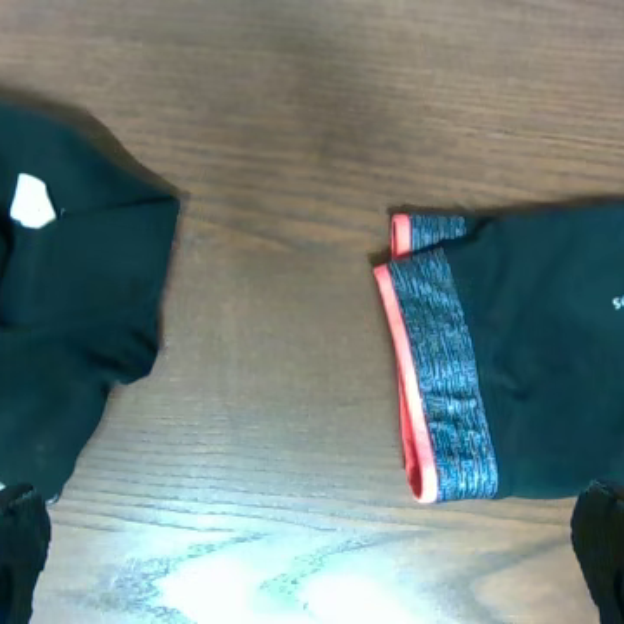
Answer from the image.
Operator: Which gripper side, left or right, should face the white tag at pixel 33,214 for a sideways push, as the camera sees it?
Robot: Left
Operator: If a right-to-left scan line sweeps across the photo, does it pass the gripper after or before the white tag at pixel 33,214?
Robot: Before
